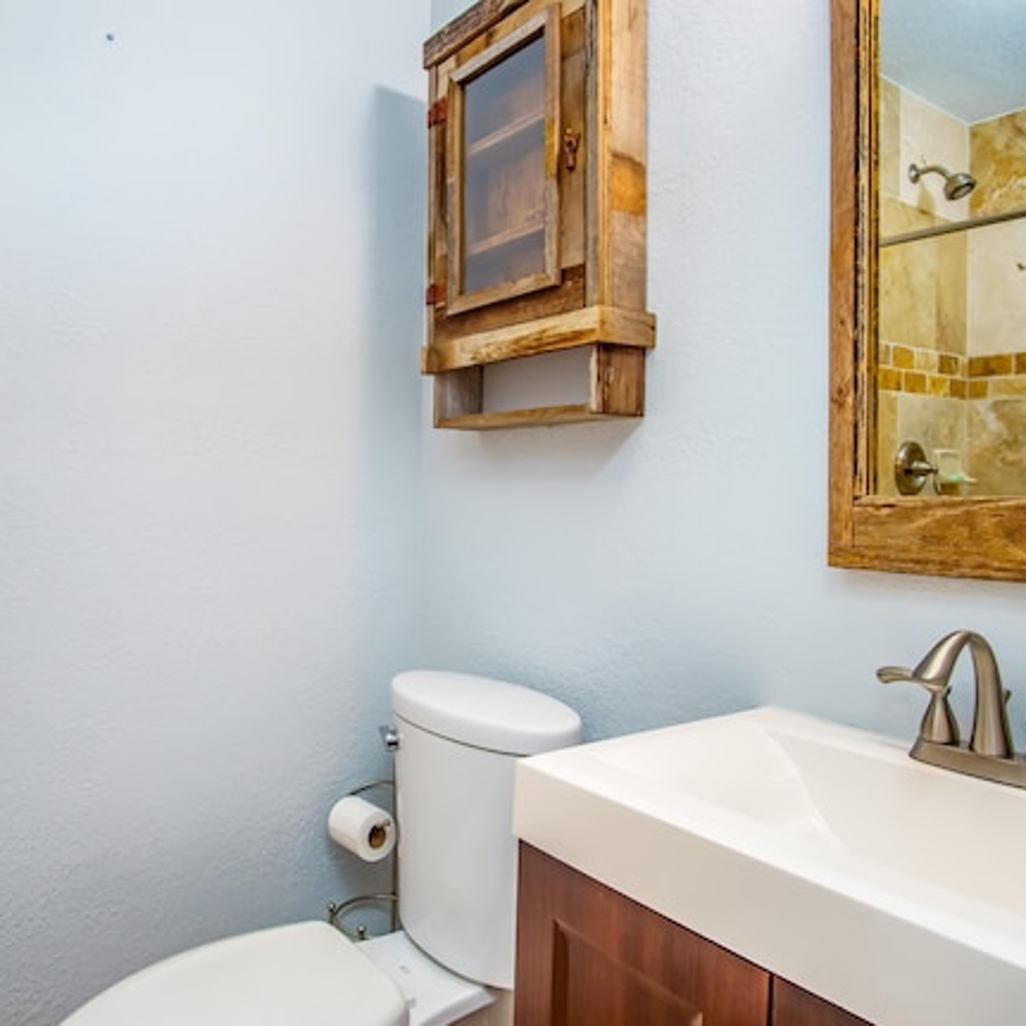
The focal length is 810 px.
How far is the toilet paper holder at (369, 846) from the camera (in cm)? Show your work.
Edges: (383, 778), (389, 930)
Physical size ≈ 29.7 cm
Size in pixels = √((389 − 383)² + (930 − 778)²) = 152 px
Distance from the camera = focal length × physical size / size in pixels = 810 × 29.7 / 152 = 158.3 cm
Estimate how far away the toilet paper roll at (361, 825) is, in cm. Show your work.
Edges: (327, 828), (395, 828)
Physical size ≈ 11.9 cm
Size in pixels = 395 − 327 = 68 px
Distance from the camera = focal length × physical size / size in pixels = 810 × 11.9 / 68 = 141.8 cm
